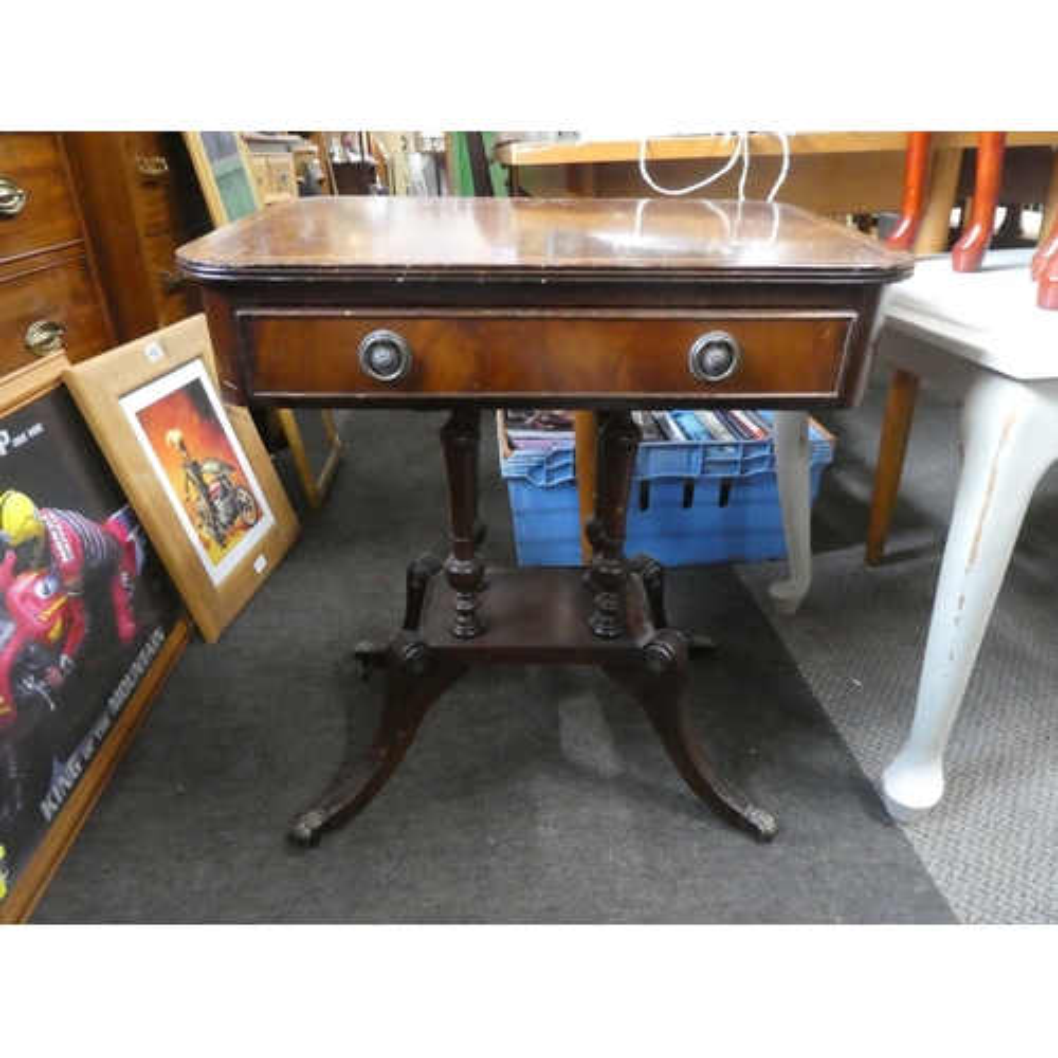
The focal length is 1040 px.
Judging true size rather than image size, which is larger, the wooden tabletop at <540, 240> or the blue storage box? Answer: wooden tabletop
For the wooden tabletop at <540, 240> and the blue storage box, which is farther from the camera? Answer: blue storage box
